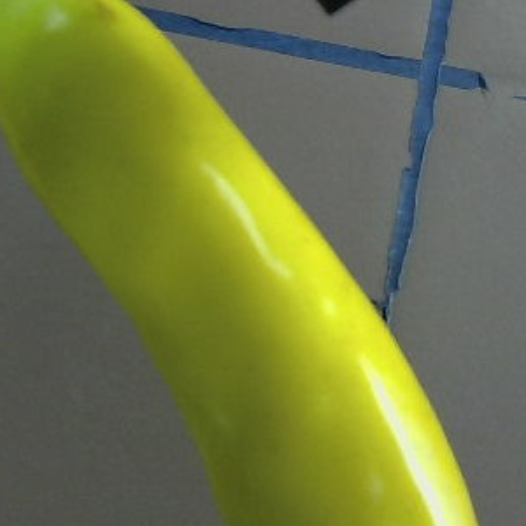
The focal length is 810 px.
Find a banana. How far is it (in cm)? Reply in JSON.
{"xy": [337, 484], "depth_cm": 11.2}
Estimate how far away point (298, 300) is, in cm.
12.0
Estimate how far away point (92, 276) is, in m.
0.333
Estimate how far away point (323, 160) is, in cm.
35.1
